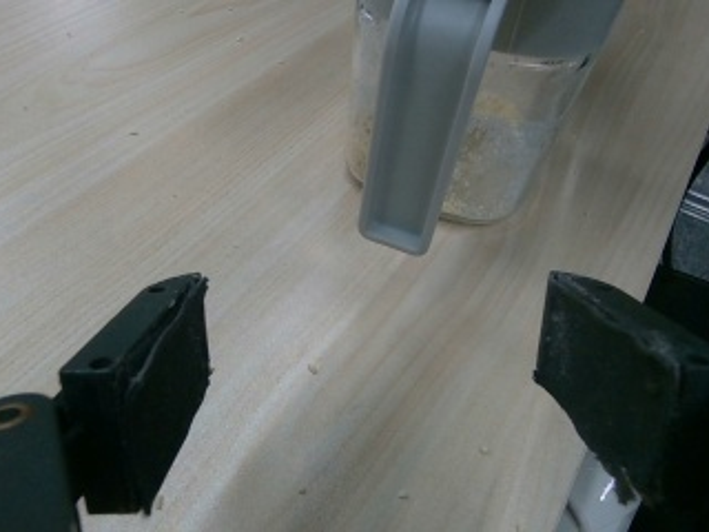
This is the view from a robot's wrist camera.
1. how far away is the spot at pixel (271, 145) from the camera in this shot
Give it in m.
around 0.204 m
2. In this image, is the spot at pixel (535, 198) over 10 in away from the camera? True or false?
false
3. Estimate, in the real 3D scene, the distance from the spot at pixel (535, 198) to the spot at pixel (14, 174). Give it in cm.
around 20.7 cm
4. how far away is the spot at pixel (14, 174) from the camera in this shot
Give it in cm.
around 18.3 cm
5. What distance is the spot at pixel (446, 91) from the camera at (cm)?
around 11.2 cm
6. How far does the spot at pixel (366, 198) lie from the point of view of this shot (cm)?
around 13.6 cm
